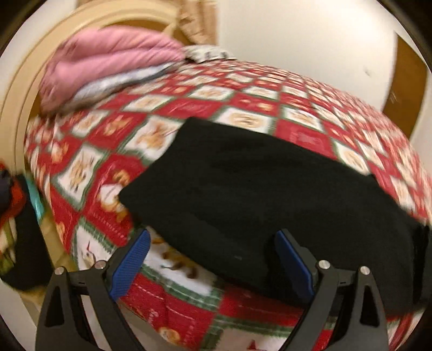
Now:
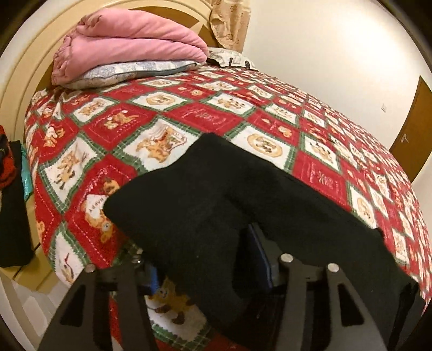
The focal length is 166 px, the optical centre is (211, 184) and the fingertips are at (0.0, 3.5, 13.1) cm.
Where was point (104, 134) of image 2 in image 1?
[105, 139]
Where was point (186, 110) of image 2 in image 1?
[172, 106]
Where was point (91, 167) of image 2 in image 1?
[100, 166]
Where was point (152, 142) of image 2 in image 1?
[148, 136]
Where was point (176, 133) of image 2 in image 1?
[167, 125]
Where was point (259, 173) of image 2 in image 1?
[244, 141]
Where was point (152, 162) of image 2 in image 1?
[152, 150]
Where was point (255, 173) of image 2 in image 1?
[240, 141]
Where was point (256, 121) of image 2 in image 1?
[237, 102]
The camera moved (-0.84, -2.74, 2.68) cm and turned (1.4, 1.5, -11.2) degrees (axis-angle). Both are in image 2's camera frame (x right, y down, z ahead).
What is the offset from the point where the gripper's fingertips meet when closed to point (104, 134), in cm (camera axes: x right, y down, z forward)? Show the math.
Match in image 1: (105, 139)
Lens distortion: too large to triangulate
Depth by eye ≈ 18.0 cm
Right of the camera ≈ -14.2 cm
Down from the camera ≈ -6.7 cm
Offset = (right, down, depth) - fingertips = (-14.2, -6.7, 18.0) - (0.0, 3.5, 13.1) = (-14.2, -10.2, 4.9) cm
Between the fingers? no
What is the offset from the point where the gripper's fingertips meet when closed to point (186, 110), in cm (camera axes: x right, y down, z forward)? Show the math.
Match in image 1: (172, 106)
Lens distortion: too large to triangulate
Depth by eye ≈ 24.2 cm
Right of the camera ≈ -4.0 cm
Down from the camera ≈ -11.8 cm
Offset = (right, down, depth) - fingertips = (-4.0, -11.8, 24.2) - (0.0, 3.5, 13.1) = (-4.0, -15.3, 11.1) cm
Between the fingers? no
